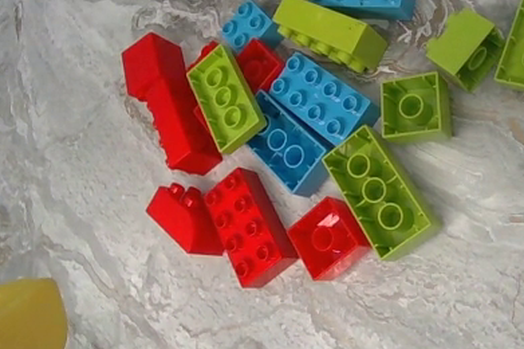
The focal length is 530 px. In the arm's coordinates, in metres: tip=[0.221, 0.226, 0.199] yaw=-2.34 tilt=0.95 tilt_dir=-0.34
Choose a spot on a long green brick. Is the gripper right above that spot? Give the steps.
Long green brick: pixel (381, 192)
Where the gripper would land: (519, 305)
Offset right in the picture ≈ -0.058 m
Offset up in the picture ≈ 0.059 m
Picture right, in the arm's axes = (cos(yaw), sin(yaw)) = (cos(-2.34), sin(-2.34)) = (-0.696, -0.718)
Picture up, in the arm's axes = (-sin(yaw), cos(yaw)) = (0.718, -0.696)
Move = offset right * picture right + offset up * picture up = -0.058 * (-0.696, -0.718) + 0.059 * (0.718, -0.696) = (0.083, 0.001) m
Target = tip + move = (0.221, 0.226) + (0.083, 0.001) = (0.304, 0.227) m
Distance to move = sqrt(0.083^2 + 0.001^2) = 0.083 m
Lined up (within 0.02 m)? 0.083 >= 0.02, so no
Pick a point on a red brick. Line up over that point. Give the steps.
Red brick: pixel (331, 239)
Where the gripper would land: (519, 305)
Offset right in the picture ≈ -0.086 m
Offset up in the picture ≈ 0.035 m
Picture right, in the arm's axes = (cos(yaw), sin(yaw)) = (cos(-2.34), sin(-2.34)) = (-0.696, -0.718)
Picture up, in the arm's axes = (-sin(yaw), cos(yaw)) = (0.718, -0.696)
Move = offset right * picture right + offset up * picture up = -0.086 * (-0.696, -0.718) + 0.035 * (0.718, -0.696) = (0.085, 0.037) m
Target = tip + move = (0.221, 0.226) + (0.085, 0.037) = (0.306, 0.263) m
Distance to move = sqrt(0.085^2 + 0.037^2) = 0.093 m
Already lined up (within 0.02 m)? 0.093 >= 0.02, so no
